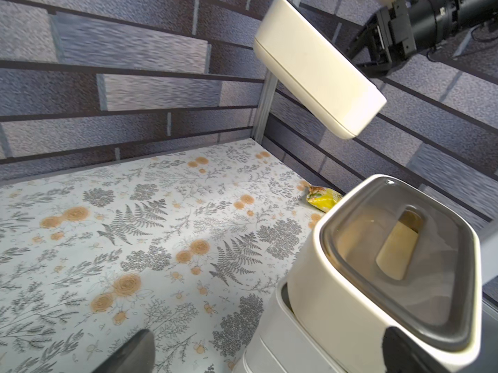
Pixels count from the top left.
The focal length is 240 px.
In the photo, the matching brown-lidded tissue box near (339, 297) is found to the right of the gripper.
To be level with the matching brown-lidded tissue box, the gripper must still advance 4 centimeters.
